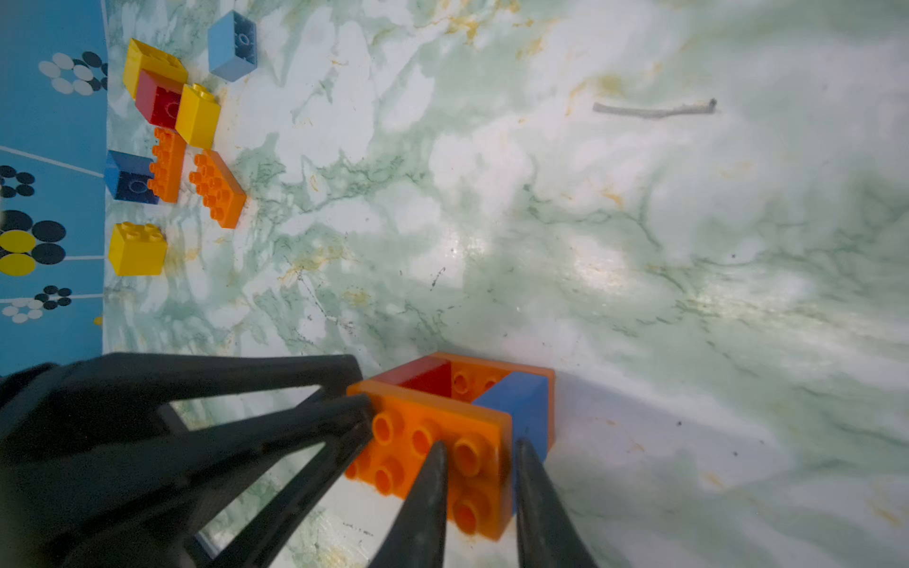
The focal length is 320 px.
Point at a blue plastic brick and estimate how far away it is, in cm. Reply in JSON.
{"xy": [231, 34], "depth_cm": 22.6}
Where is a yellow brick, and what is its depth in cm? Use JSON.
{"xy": [137, 253], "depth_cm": 30.2}
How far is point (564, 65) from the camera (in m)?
0.134
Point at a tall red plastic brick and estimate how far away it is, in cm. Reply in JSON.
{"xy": [159, 91], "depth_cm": 25.9}
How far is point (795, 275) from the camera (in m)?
0.103
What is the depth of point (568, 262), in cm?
13.5
